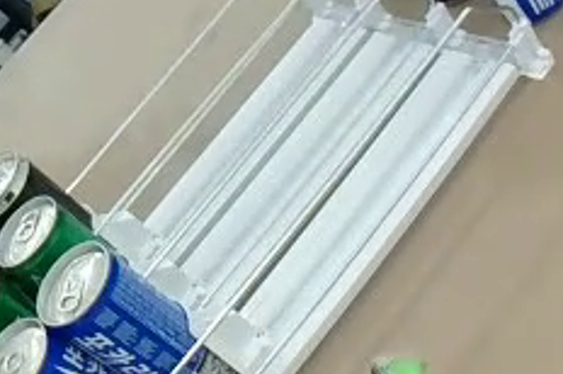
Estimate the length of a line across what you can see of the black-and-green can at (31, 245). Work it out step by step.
Actual span ≈ 5.4 cm
Edge pixels: (2, 272), (70, 212)
Span in the image = √((70 − 2)² + (272 − 212)²) = 91 px
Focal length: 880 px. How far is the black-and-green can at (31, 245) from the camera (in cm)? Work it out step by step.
Distance = focal length × actual span ÷ span in the image = 880 × 5.4 ÷ 91 = 52.2 cm
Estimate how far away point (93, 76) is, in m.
0.931
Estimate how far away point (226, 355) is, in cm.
50.1
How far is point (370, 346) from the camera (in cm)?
49.5
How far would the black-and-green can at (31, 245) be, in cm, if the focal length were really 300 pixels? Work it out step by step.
Distance = focal length × actual span ÷ span in the image = 300 × 5.4 ÷ 91 = 17.8 cm
